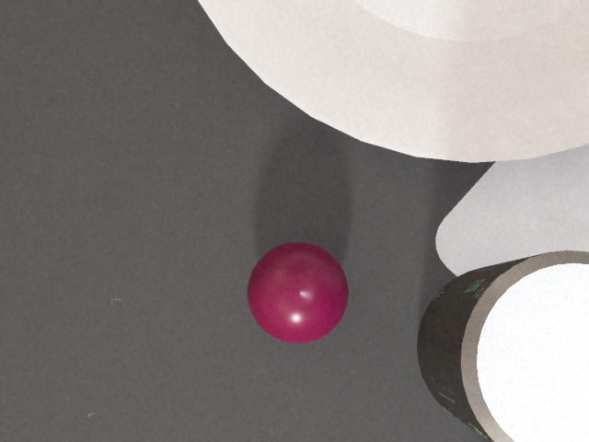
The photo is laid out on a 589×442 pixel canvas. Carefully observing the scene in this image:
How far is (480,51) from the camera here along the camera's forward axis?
1.393 ft

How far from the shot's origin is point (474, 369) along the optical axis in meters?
0.299

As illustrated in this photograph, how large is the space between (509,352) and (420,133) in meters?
0.130

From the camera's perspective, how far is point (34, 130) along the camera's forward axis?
429 mm

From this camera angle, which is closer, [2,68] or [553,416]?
[553,416]

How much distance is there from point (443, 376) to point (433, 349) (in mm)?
20

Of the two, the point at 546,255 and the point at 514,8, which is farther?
the point at 514,8

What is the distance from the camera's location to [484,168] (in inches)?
16.79

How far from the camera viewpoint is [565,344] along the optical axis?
299 millimetres

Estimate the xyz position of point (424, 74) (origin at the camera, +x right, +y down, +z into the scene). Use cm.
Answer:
(5.3, -6.0, 42.0)

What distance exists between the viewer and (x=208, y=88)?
430mm

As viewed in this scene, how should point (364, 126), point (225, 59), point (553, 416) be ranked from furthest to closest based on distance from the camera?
point (225, 59) → point (364, 126) → point (553, 416)

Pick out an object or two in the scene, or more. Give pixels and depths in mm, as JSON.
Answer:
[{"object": "can", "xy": [513, 348], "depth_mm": 299}]

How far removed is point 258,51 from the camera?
0.408 metres

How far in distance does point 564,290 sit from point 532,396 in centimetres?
3.2

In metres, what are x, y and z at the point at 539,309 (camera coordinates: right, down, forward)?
(0.072, 0.026, 0.299)

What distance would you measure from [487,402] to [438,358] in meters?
0.054

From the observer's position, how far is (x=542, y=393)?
29.7cm
